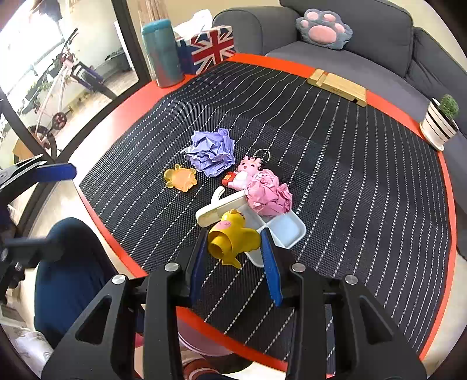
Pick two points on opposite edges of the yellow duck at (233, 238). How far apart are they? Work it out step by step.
True size ≈ 2.9 cm
Endpoints: (215, 258), (245, 227)
Apparent size = √((245 - 215)² + (258 - 227)²) = 43 px
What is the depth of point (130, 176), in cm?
21.2
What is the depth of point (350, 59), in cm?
50.0
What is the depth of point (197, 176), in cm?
20.1
